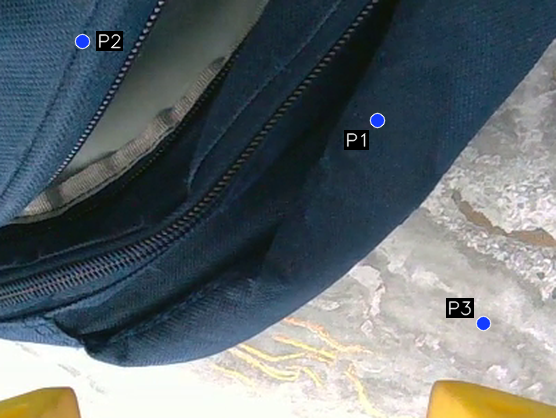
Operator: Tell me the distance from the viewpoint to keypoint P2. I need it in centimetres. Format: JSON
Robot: {"estimate_cm": 10.6}
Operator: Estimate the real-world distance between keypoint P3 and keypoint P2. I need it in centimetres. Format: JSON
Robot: {"estimate_cm": 14.3}
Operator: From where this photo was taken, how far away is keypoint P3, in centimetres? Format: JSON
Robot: {"estimate_cm": 17.5}
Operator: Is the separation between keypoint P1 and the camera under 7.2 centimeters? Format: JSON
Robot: {"estimate": false}
